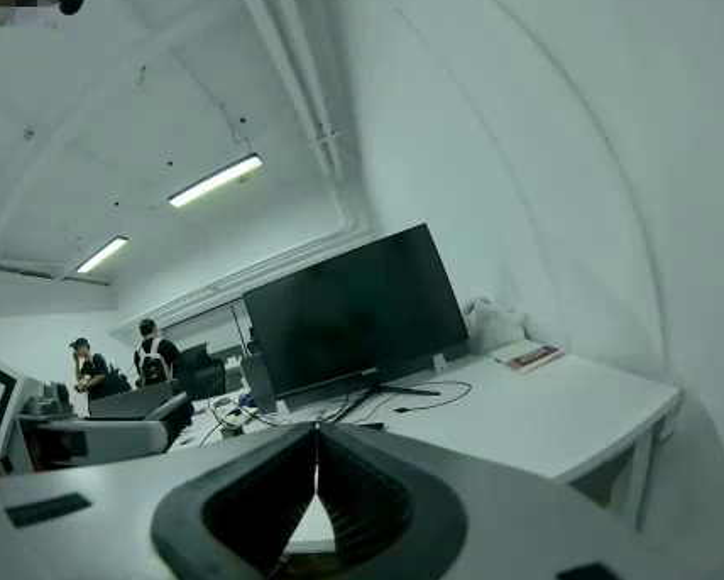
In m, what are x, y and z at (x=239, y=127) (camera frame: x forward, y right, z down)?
(2.303, -1.280, -1.791)

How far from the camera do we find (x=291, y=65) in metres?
1.47

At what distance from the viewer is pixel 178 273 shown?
10.649ft

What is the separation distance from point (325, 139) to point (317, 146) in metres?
0.12

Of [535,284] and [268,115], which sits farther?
[268,115]

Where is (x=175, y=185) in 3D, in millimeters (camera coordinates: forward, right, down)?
(2558, -2303, -1348)

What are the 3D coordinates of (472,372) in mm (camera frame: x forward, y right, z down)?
(713, 325, 238)

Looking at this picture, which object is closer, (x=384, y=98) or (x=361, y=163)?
(x=384, y=98)

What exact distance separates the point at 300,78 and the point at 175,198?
170.0 cm

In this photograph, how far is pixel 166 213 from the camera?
9.463 feet

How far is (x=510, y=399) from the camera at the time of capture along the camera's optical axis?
1.678ft

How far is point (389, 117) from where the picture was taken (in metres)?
1.39

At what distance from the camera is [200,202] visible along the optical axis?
3015mm

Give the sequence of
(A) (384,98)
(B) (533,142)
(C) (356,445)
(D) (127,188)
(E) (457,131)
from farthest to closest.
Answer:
(D) (127,188)
(A) (384,98)
(E) (457,131)
(B) (533,142)
(C) (356,445)

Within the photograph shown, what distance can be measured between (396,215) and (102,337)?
186.16 inches

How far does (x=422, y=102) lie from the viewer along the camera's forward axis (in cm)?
93.2

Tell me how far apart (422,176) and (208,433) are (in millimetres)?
1575

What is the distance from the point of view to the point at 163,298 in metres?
3.23

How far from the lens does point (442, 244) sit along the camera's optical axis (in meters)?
1.41

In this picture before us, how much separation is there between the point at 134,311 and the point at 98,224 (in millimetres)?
1574

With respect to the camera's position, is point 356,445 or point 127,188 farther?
point 127,188

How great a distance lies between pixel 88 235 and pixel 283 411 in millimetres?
4087

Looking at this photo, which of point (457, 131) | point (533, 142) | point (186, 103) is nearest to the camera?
point (533, 142)
